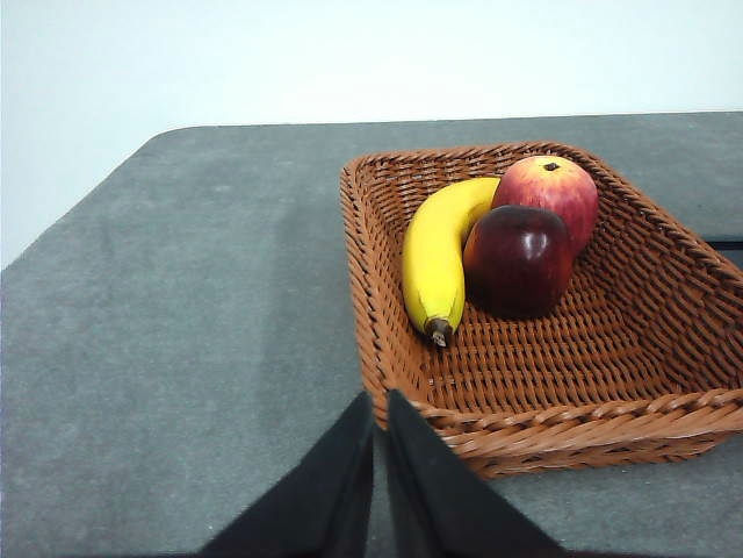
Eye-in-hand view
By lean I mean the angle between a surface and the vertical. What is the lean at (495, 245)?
36 degrees
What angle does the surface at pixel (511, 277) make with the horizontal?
80 degrees
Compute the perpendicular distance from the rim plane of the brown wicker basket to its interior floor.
5.5 cm
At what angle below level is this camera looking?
33 degrees
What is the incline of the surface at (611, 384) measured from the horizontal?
2 degrees
